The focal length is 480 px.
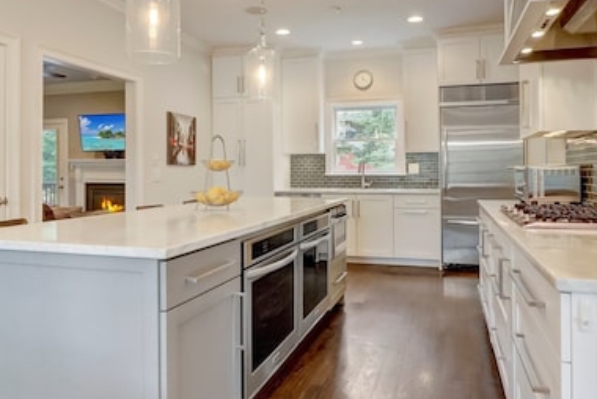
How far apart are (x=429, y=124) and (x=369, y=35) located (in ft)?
4.11

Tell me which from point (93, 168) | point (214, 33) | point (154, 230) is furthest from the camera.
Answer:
point (93, 168)

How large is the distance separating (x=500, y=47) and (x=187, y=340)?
188 inches

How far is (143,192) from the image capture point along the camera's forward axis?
4.76 m

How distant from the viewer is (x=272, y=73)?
3.40m

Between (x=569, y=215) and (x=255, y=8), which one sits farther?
(x=255, y=8)

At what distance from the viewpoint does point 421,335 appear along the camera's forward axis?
10.5ft

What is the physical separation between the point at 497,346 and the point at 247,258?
4.72ft

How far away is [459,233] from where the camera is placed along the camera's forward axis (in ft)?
17.1

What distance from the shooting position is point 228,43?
229 inches

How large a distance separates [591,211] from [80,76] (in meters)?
6.90

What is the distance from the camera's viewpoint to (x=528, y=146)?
4842 mm

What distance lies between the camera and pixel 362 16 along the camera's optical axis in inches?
185

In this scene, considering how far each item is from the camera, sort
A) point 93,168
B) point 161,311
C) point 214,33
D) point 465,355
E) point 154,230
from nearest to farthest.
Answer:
1. point 161,311
2. point 154,230
3. point 465,355
4. point 214,33
5. point 93,168

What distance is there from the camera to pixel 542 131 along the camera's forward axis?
2.85 meters

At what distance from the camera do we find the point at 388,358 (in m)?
2.80

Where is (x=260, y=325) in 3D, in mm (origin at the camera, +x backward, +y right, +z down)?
(-2134, -171, 560)

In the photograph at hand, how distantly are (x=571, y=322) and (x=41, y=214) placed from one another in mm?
3584

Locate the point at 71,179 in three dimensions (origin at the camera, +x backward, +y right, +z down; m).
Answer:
(-7.44, -3.56, -0.31)

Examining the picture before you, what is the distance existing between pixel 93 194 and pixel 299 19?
4.43m

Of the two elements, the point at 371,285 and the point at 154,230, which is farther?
the point at 371,285

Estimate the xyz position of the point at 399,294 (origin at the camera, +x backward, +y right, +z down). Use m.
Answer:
(-4.28, 0.90, 0.84)
